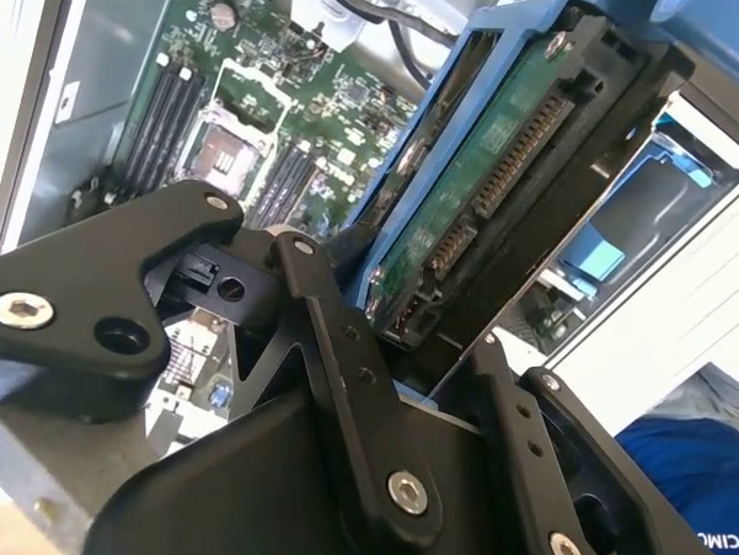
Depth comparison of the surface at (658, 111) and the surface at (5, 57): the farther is the surface at (5, 57).
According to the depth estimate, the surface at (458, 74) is 15.4 cm from the camera.
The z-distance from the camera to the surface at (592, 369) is 63.7 cm.
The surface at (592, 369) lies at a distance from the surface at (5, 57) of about 66.8 cm.
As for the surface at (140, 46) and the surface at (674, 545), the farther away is the surface at (140, 46).
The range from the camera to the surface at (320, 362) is 8.2 cm.
